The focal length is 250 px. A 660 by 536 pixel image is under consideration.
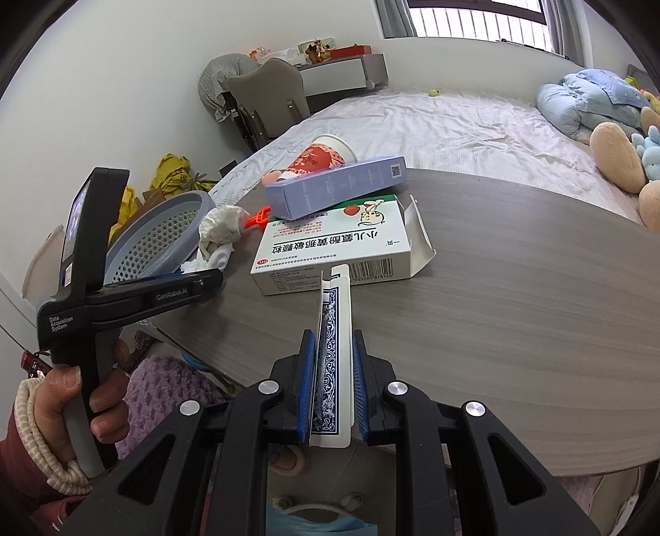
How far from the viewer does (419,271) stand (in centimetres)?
19.6

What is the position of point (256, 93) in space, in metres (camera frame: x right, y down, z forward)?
(-0.408, -1.030, 1.063)

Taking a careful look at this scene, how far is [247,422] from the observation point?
2.36 inches

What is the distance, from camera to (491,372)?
13.0 cm

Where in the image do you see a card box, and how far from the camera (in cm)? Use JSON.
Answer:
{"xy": [334, 351], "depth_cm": 10.8}

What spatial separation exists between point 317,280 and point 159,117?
1623 millimetres

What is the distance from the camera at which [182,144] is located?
1.22 metres

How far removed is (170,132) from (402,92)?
4.608ft

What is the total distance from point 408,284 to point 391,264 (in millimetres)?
23

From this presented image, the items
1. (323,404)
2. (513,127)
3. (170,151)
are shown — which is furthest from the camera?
(170,151)

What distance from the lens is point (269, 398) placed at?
7.1 cm

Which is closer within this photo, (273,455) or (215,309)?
(215,309)

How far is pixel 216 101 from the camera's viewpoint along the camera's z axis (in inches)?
46.18

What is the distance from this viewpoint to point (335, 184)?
8.64 inches

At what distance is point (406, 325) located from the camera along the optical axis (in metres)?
0.17

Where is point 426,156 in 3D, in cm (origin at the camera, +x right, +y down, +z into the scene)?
(22.5, -29.7, 51.8)

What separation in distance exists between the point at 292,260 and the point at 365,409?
14.0cm

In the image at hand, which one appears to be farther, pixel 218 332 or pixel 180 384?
pixel 180 384
